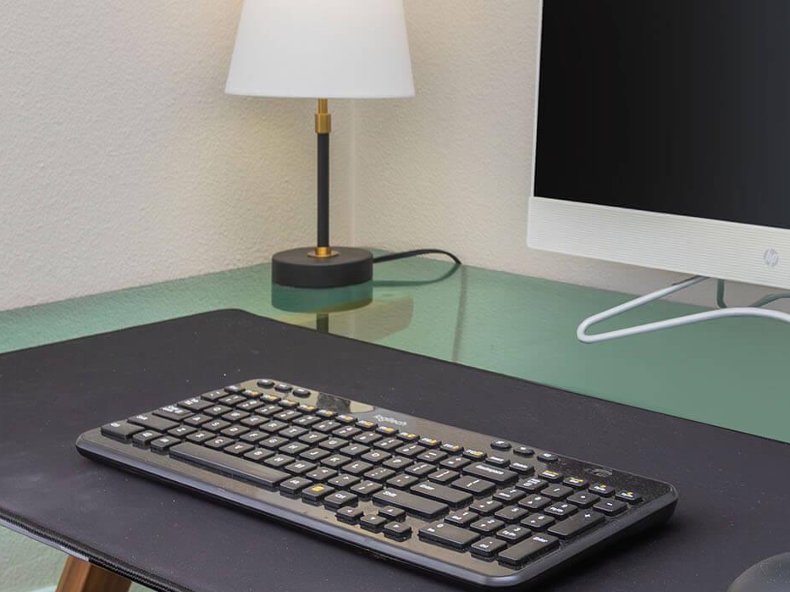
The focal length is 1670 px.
camera-to-computer keyboard distance:
1.0 m
the table lamp depth (from camera):
1.5 m
deeper of the spot at 607,147 and the spot at 206,176:
The spot at 206,176
camera depth of the spot at 283,4:
1.5 m
